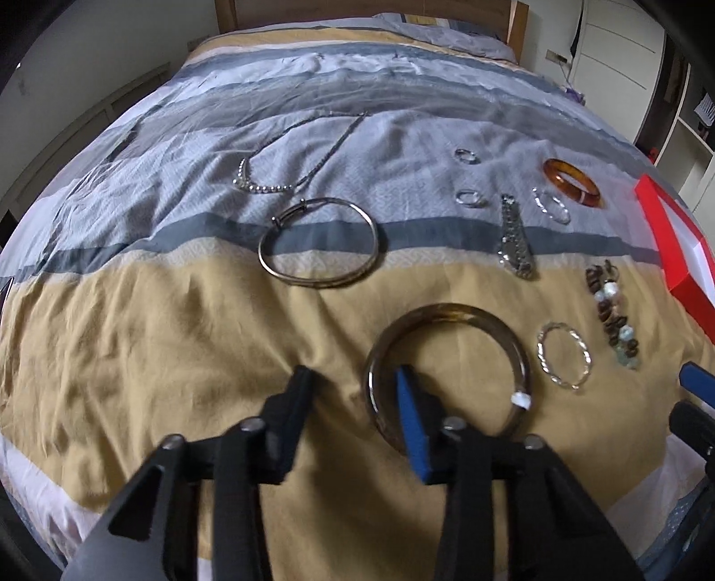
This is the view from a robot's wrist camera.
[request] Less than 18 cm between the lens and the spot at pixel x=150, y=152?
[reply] no
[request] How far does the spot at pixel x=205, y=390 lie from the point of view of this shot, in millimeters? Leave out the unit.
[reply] 102
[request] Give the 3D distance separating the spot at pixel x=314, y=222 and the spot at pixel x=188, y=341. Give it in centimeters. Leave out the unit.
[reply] 9.8
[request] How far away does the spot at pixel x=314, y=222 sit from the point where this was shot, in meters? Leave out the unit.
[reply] 0.160
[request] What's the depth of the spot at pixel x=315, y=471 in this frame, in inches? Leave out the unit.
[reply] 3.5
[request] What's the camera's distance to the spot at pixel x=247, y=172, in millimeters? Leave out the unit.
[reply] 189
